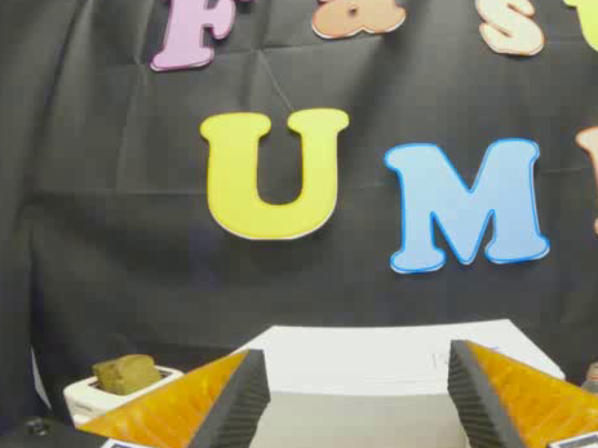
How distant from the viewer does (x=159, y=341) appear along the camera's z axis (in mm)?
923

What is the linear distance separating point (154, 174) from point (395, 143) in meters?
0.59

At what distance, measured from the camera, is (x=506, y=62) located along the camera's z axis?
0.88 meters

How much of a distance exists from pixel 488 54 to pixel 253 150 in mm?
662

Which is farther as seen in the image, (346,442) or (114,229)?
(114,229)

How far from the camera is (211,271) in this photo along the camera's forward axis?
932 millimetres

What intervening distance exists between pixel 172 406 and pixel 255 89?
99.4 centimetres

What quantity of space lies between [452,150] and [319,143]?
12.30 inches

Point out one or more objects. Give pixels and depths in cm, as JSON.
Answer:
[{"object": "white toaster", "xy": [115, 390], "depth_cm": 59.0}]

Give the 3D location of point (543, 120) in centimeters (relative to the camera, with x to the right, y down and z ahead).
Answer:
(59.7, -27.5, 85.1)

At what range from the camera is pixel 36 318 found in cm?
93.2

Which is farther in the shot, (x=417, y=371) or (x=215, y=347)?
(x=215, y=347)

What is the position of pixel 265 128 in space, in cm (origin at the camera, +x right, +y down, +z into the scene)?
(-8.4, -25.5, 95.5)

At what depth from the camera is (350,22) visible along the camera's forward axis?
38.94 inches

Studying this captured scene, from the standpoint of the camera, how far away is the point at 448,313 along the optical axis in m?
0.84

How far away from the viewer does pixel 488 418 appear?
0.299 feet

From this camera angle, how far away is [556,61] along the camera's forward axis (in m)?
0.85
